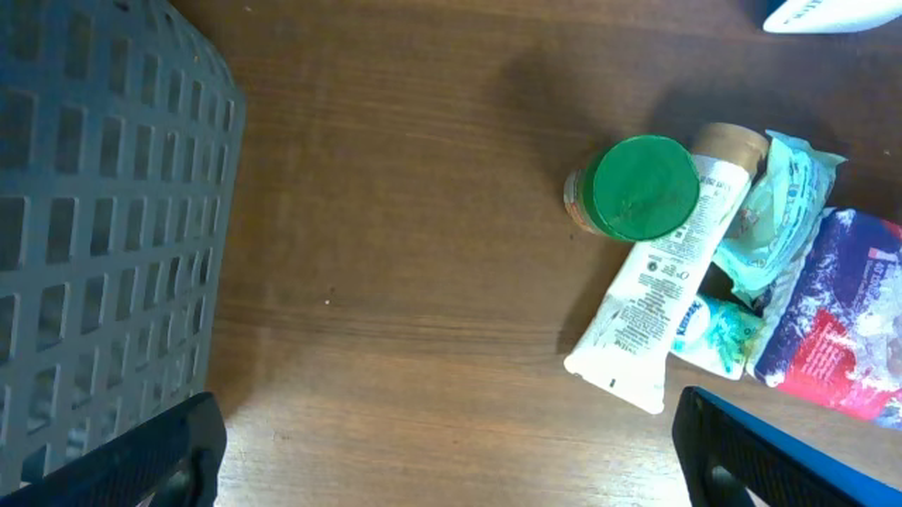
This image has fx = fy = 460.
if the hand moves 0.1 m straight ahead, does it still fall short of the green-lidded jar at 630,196 Yes.
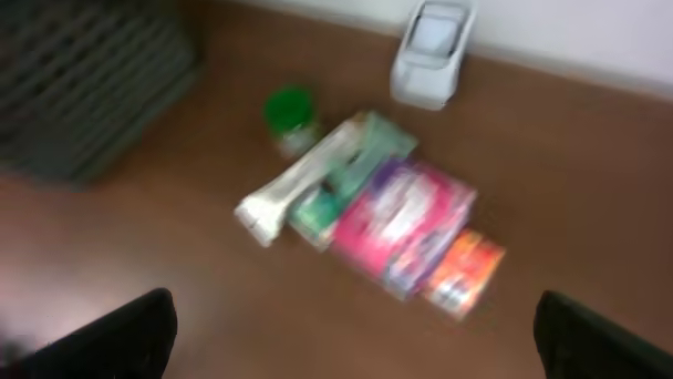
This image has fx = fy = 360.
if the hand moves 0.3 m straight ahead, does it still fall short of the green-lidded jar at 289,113 Yes.
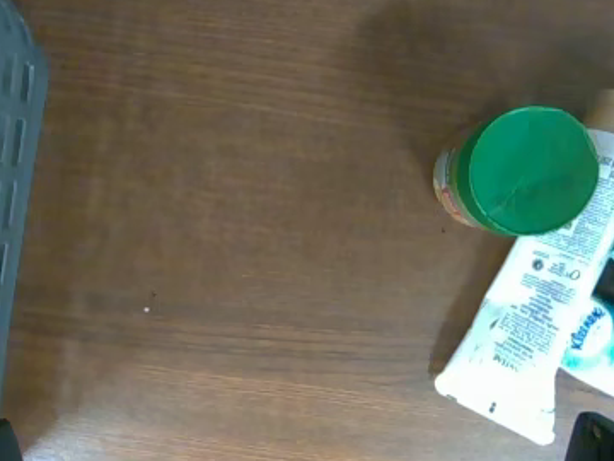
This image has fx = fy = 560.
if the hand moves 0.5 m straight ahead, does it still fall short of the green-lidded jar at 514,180 No.
